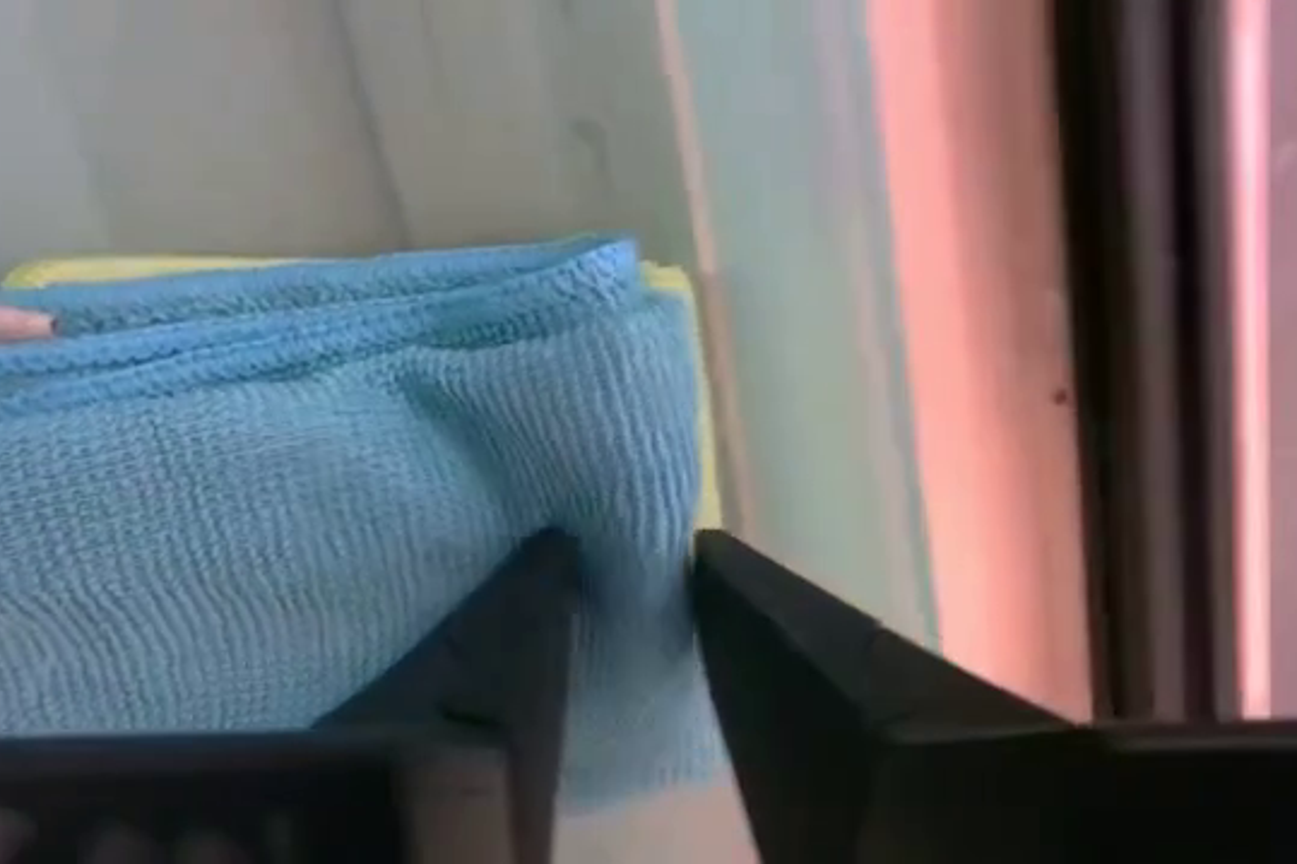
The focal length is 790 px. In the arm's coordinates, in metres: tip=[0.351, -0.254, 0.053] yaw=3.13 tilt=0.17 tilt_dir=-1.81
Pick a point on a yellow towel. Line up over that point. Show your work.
Yellow towel: at (78, 270)
Spot straight below the gripper: (648, 556)
Gap right in the image: about -0.099 m
Gap up in the image: about 0.039 m
Image right, in the arm's axes = (cos(yaw), sin(yaw)) = (cos(3.13), sin(3.13)) = (-1.000, 0.012)
Image up, in the arm's axes = (-sin(yaw), cos(yaw)) = (-0.012, -1.000)
Move = gap right * image right + gap up * image up = -0.099 * (-1.000, 0.012) + 0.039 * (-0.012, -1.000) = (0.099, -0.040) m
Goal = tip + move = (0.351, -0.254) + (0.099, -0.040) = (0.450, -0.294) m
Length of the move = sqrt(0.099^2 + (-0.040)^2) = 0.107 m
Already lined up (within 0.02 m)? 0.107 >= 0.02, so no
